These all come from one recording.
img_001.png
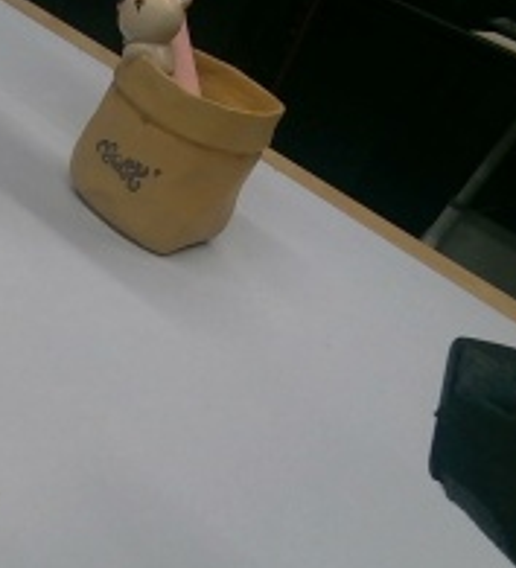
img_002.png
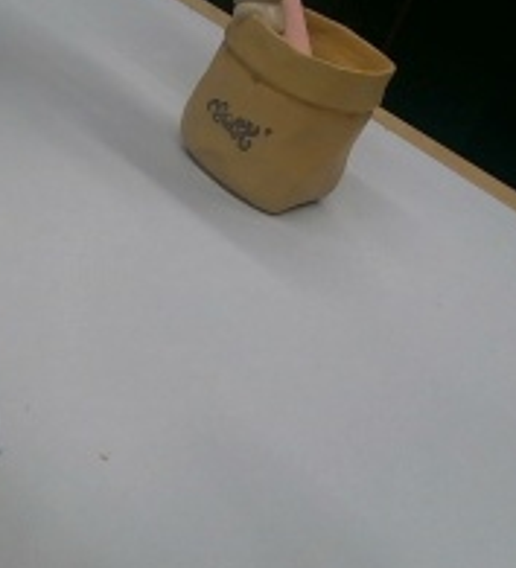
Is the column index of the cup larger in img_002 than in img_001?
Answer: Yes
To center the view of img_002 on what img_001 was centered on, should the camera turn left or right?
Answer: Right
